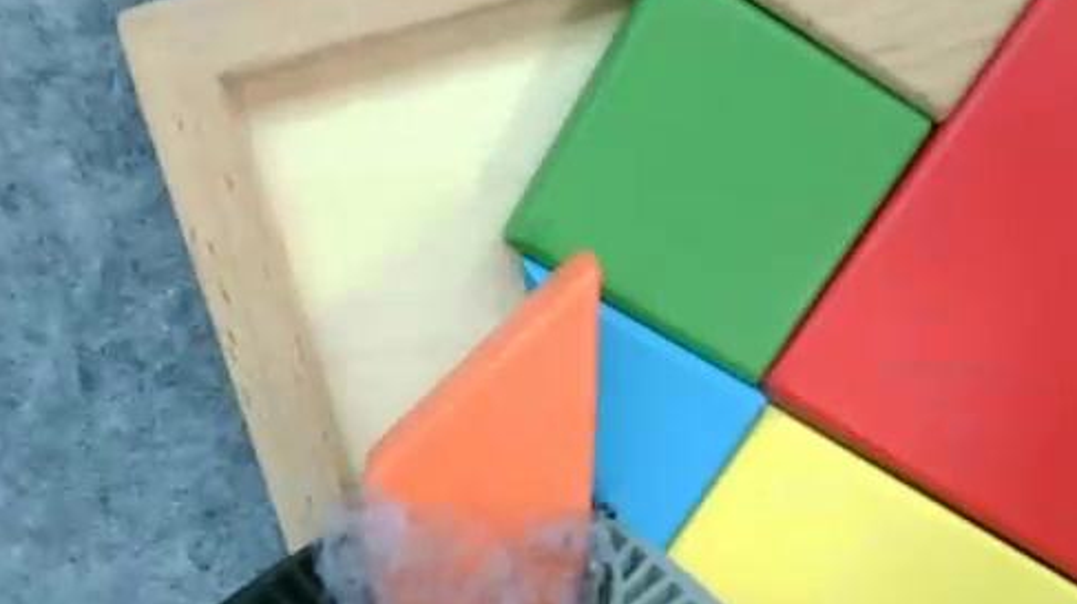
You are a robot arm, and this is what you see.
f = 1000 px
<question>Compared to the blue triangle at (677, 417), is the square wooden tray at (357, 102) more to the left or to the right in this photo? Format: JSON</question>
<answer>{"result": "left"}</answer>
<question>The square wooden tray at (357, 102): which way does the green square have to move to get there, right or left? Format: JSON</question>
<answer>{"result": "left"}</answer>
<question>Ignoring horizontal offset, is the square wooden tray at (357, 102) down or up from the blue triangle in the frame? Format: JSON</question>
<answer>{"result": "up"}</answer>
